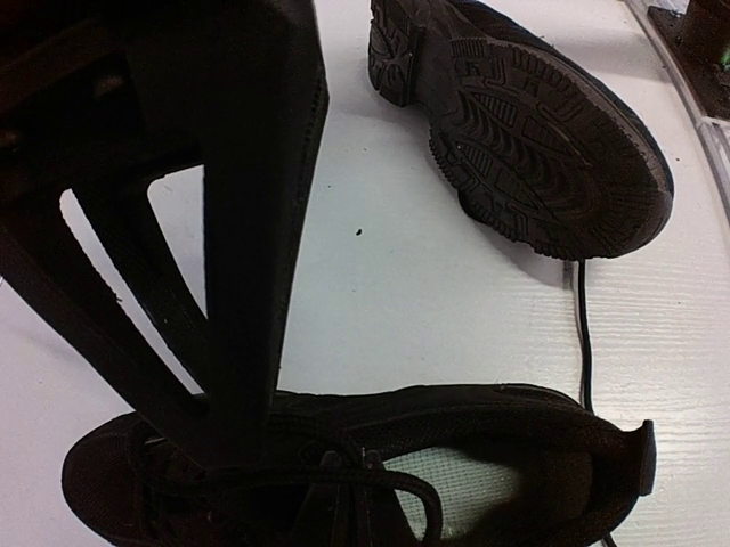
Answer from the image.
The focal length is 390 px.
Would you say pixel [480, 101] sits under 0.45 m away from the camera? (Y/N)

Y

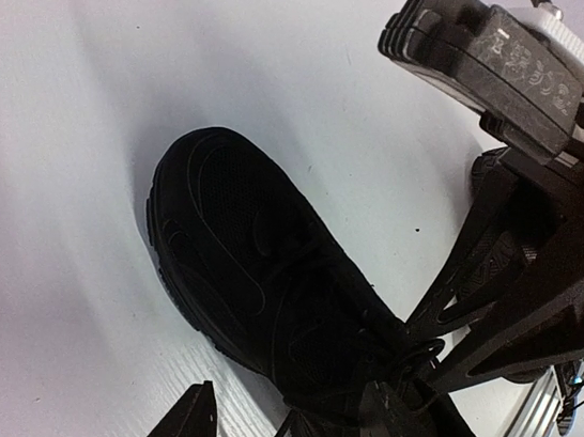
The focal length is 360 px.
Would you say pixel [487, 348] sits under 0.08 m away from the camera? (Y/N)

N

